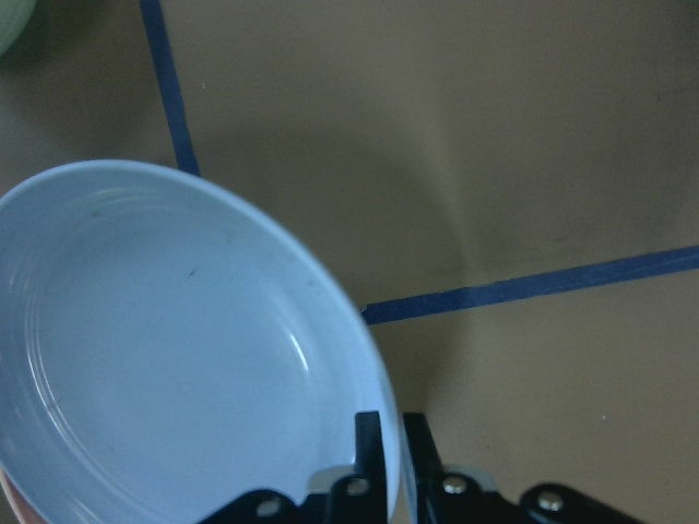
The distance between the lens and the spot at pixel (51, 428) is 23.3 cm.
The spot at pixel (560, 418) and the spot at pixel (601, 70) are 15.2 cm apart.
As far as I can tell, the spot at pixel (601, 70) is 20.9 cm from the camera.
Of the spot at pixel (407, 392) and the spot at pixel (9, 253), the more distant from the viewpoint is the spot at pixel (407, 392).
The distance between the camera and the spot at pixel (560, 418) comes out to 23.1 cm.
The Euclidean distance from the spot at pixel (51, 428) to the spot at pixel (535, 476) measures 22.5 cm.
